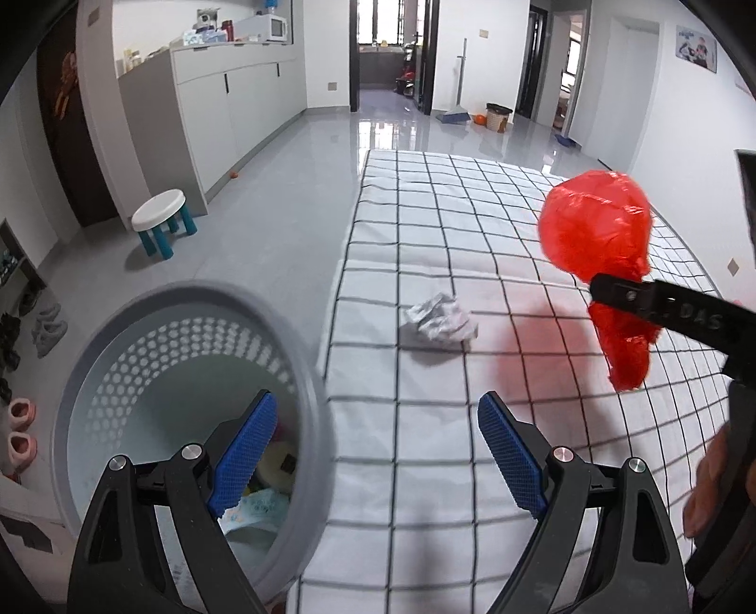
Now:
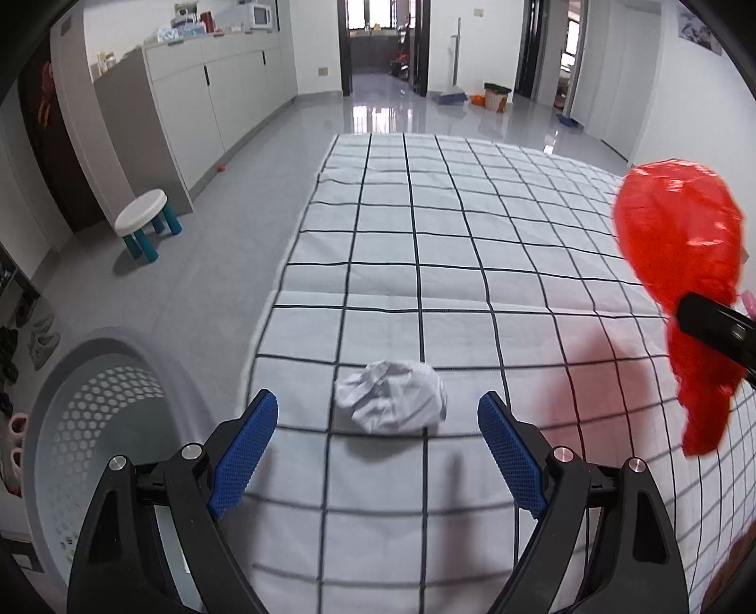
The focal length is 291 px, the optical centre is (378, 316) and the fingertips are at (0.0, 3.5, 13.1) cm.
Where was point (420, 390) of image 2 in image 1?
[462, 313]
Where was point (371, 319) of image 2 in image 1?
[418, 279]
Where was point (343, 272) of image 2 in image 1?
[393, 249]
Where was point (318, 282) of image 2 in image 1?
[376, 254]
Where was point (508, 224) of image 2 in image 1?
[510, 225]
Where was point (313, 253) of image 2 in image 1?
[368, 236]
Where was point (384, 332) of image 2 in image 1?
[429, 287]
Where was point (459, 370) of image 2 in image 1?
[481, 313]
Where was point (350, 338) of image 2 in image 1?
[405, 290]
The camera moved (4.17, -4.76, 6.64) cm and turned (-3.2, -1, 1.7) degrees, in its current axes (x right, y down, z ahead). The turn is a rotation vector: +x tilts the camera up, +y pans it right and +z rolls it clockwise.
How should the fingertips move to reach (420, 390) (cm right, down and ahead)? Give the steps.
In image 1: (462, 313)
Lens distortion: small
With the camera's turn undone = (462, 313) rotated by (3.2, 1, -1.7) degrees = (467, 294)
Disparity in y = 294 - 390 = -96 px
Pixels from centre = 294 - 316 = -22 px
Depth = (focal length * move down - pixels from centre * move ahead) / disparity = (291 * (-4.76) - (-22) * 6.64) / (-96) = (-1385.16 - (-146.08)) / (-96) = -1239.08 / (-96) = 12.9 cm
Right of the camera = (x - centre x) * depth / focal length = (420 - 378) * 12.9 / 291 = 1.9 cm
Down from the camera = (y - centre y) * depth / focal length = (390 - 316) * 12.9 / 291 = 3.3 cm
Offset = (right, down, depth) - fingertips = (1.9, 3.3, 12.9) - (0.0, 3.5, 13.1) = (1.9, -0.2, -0.2) cm
Would closing now pinch that exact spot? yes
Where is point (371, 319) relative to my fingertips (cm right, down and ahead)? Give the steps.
In image 1: (418, 279)
Lens distortion: small
With the camera's turn undone = (418, 279) rotated by (3.2, 1, -1.7) degrees = (422, 261)
Disparity in y = 261 - 319 = -58 px
Pixels from centre = 261 - 316 = -55 px
Depth = (focal length * move down - pixels from centre * move ahead) / disparity = (291 * (-4.76) - (-55) * 6.64) / (-58) = (-1385.16 - (-365.2)) / (-58) = -1019.96 / (-58) = 17.6 cm
Right of the camera = (x - centre x) * depth / focal length = (371 - 378) * 17.6 / 291 = -0.4 cm
Down from the camera = (y - centre y) * depth / focal length = (319 - 316) * 17.6 / 291 = 0.2 cm
Offset = (right, down, depth) - fingertips = (-0.4, 0.2, 17.6) - (0.0, 3.5, 13.1) = (-0.4, -3.3, 4.5) cm
Would closing now pinch that exact spot? no
